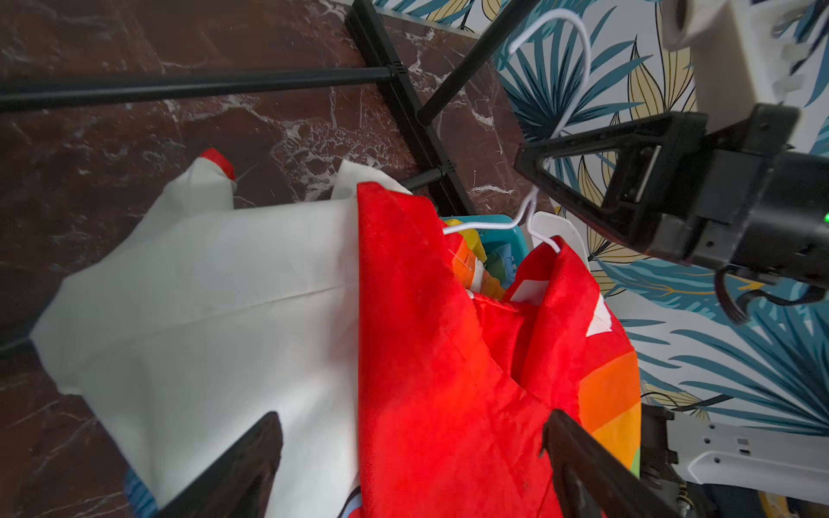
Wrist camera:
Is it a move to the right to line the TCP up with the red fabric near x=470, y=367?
Yes.

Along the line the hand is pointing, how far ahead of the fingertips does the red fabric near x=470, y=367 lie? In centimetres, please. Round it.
Approximately 6 cm.

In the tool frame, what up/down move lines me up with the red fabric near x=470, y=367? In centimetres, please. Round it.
Down: 4 cm.

